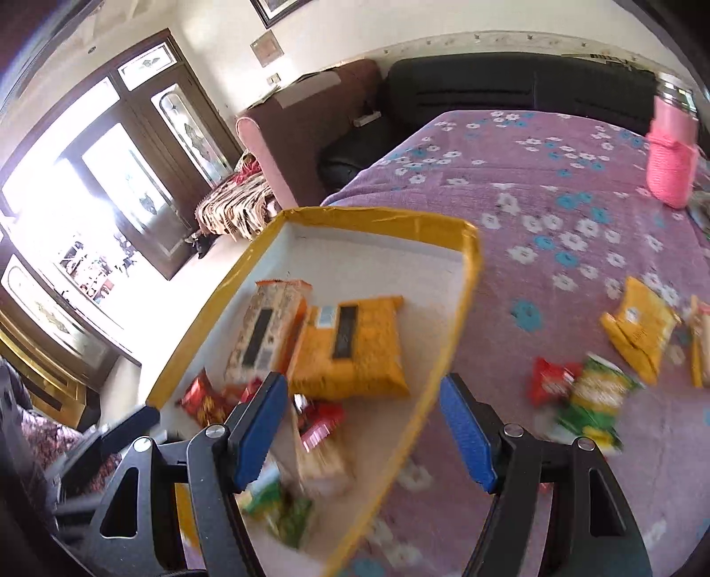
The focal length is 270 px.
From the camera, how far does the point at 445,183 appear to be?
1.006 ft

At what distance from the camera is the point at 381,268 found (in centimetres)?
25.3

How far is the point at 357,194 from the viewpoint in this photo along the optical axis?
0.345 m

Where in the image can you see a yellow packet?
[639, 328]

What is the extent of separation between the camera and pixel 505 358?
0.565ft

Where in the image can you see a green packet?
(594,399)

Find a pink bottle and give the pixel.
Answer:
[670, 151]

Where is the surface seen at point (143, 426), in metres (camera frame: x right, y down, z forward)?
(-0.150, 0.083, 0.129)

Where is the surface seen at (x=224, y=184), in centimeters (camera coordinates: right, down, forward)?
(-133.8, -117.2, 222.0)

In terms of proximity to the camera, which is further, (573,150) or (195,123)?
(195,123)

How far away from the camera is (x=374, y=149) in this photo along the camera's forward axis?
1.162m

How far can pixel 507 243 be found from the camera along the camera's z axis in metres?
0.230

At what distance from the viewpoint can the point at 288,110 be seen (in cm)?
98.4

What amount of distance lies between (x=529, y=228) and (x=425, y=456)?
228 millimetres

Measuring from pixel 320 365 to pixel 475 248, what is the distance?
140 millimetres

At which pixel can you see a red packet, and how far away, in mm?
[550,377], 140 mm

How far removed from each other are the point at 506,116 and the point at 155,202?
3.059 meters

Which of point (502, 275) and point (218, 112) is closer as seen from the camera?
point (502, 275)

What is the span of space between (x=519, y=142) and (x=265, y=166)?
1164 mm

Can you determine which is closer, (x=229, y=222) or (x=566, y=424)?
(x=566, y=424)

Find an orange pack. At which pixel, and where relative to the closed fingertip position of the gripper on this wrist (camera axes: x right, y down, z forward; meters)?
(355,350), offset (-0.006, -0.007, 0.044)

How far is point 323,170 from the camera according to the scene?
123.7 centimetres
